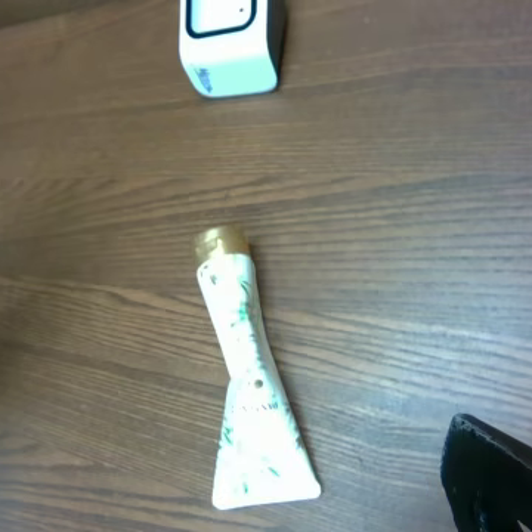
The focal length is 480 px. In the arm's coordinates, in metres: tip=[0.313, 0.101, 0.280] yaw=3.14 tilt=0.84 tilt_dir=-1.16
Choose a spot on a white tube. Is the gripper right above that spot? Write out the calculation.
White tube: at (263, 466)
Where the gripper would land: (373, 427)
Error right in the image ~ -0.076 m
Error up in the image ~ -0.026 m
Image right, in the arm's axes = (cos(yaw), sin(yaw)) = (cos(3.14), sin(3.14)) = (-1.000, 0.002)
Image up, in the arm's axes = (-sin(yaw), cos(yaw)) = (-0.002, -1.000)
Move = error right * image right + error up * image up = -0.076 * (-1.000, 0.002) + (-0.026) * (-0.002, -1.000) = (0.076, 0.026) m
Target = tip + move = (0.313, 0.101) + (0.076, 0.026) = (0.389, 0.127) m
Length of the move = sqrt(0.076**2 + 0.026**2) = 0.080 m
Lined up (within 0.02 m)? 0.080 >= 0.02, so no
